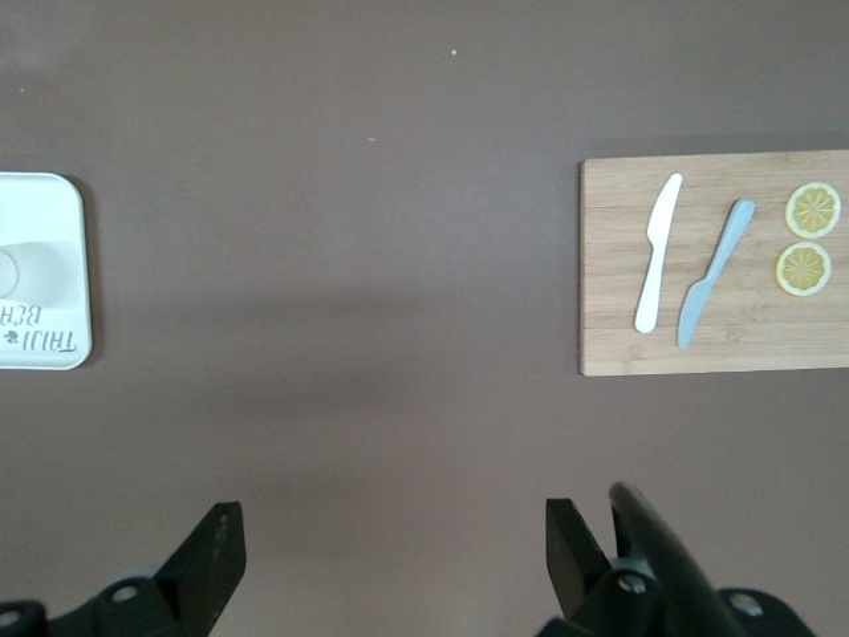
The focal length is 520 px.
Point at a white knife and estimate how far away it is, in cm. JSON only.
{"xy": [665, 206], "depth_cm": 55.0}
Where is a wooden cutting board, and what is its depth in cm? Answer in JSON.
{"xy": [752, 325], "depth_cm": 57.0}
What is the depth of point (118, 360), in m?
0.594
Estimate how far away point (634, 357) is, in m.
0.575
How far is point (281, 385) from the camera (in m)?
0.596
